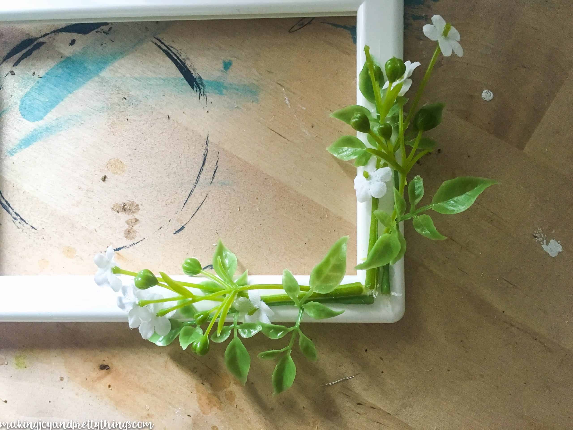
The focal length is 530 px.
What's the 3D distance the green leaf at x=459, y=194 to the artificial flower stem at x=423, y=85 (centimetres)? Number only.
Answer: 5.6
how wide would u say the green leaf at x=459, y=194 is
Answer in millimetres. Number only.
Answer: 15
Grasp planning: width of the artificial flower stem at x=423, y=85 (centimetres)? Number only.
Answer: 0.3
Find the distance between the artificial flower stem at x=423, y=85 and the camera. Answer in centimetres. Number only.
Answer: 25.5
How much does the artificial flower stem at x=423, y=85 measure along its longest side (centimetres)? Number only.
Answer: 4.3
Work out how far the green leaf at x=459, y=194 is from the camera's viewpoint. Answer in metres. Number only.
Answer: 0.243
